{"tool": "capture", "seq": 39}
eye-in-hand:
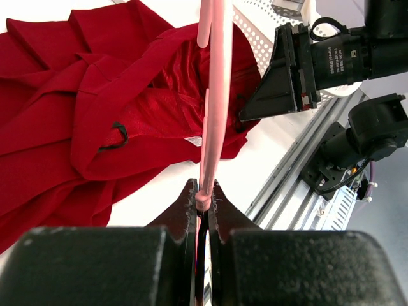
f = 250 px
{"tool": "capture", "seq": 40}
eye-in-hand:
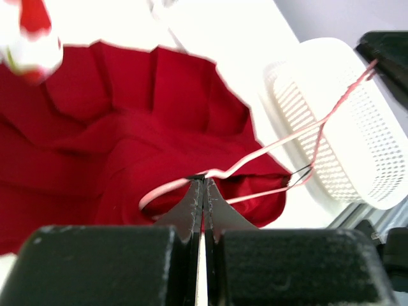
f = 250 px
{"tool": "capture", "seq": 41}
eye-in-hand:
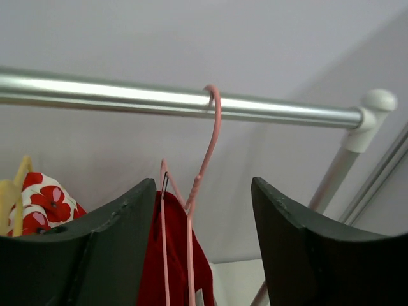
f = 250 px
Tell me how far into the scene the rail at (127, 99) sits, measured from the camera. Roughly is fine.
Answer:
Around 158 millimeters
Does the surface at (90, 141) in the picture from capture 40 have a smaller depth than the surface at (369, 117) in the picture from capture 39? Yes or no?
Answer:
Yes
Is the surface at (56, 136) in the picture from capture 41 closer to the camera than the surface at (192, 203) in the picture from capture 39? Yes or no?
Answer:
No
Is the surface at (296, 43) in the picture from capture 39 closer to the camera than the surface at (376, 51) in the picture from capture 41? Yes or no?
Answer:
Yes
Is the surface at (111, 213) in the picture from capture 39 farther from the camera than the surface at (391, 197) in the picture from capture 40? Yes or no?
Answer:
No
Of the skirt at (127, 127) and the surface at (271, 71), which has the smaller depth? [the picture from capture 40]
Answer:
The skirt at (127, 127)
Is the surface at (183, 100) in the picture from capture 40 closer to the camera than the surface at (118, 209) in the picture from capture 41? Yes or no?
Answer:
No
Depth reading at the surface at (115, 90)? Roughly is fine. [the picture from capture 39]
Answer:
Around 275 millimeters
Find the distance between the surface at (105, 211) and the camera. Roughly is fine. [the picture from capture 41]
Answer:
Around 94 millimeters
